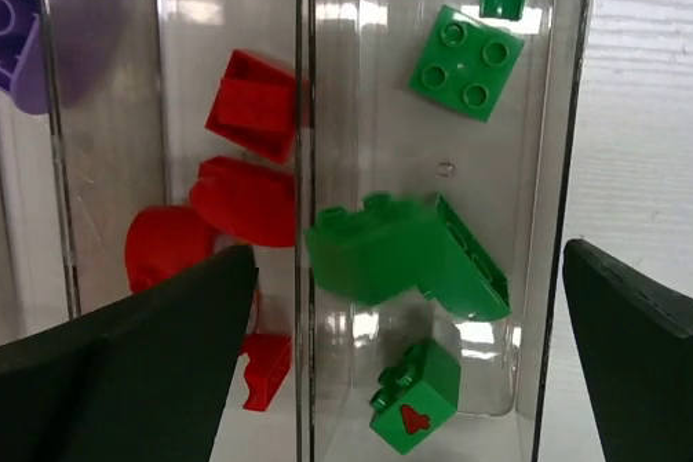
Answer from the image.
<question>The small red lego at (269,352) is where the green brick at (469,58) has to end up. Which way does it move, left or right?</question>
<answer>left</answer>
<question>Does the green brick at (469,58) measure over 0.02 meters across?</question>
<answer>yep</answer>
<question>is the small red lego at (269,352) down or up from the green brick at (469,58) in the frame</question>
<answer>down</answer>
